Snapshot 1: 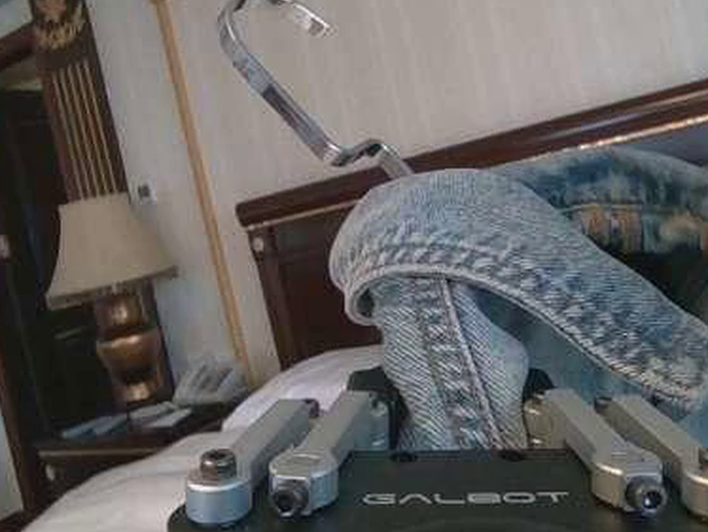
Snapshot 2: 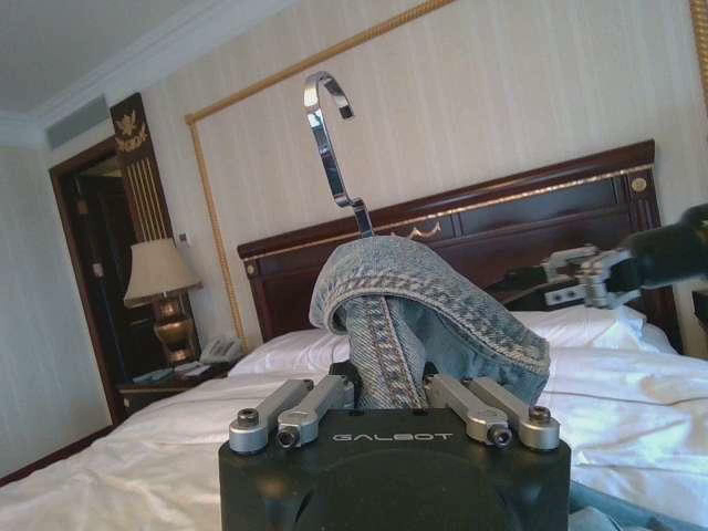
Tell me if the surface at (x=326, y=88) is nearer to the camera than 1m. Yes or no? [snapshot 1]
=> no
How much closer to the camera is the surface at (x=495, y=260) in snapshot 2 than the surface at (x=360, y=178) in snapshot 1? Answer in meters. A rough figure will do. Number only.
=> 0.3
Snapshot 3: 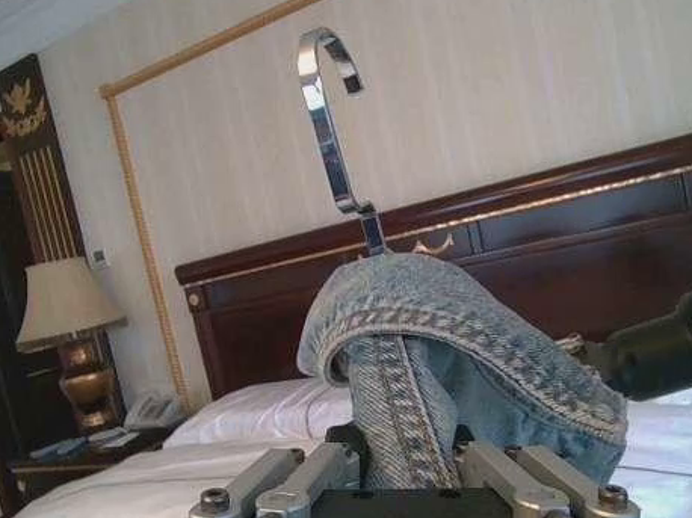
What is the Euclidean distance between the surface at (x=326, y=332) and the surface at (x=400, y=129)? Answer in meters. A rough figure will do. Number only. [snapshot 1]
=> 0.7
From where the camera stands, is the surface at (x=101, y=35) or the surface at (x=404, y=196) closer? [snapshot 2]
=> surface at (x=404, y=196)
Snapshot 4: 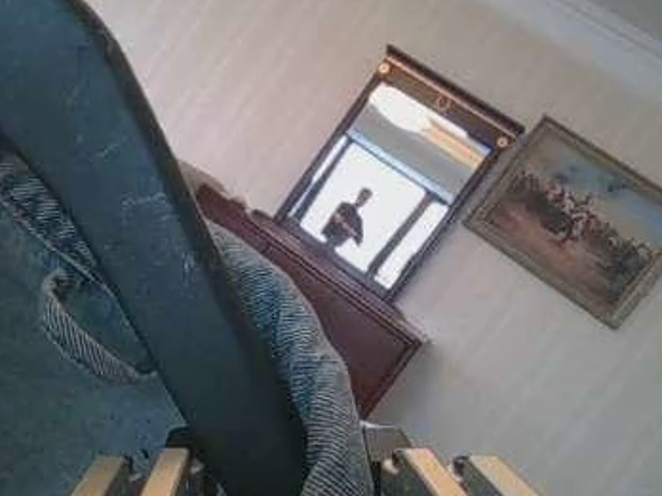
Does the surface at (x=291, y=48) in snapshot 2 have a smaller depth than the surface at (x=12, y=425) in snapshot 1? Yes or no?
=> yes
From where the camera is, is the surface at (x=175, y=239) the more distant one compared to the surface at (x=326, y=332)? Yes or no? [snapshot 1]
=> yes
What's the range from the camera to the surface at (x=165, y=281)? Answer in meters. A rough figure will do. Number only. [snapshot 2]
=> 2.4
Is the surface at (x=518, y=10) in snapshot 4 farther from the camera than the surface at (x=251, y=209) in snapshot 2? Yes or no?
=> yes
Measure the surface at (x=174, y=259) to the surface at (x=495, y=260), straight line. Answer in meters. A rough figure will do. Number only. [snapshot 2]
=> 1.7
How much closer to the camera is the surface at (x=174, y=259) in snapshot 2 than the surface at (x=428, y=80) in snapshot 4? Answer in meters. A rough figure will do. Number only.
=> 1.1
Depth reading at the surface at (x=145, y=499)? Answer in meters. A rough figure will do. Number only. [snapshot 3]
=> 1.3
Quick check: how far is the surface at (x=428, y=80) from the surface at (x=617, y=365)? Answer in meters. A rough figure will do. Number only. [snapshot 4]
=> 1.5
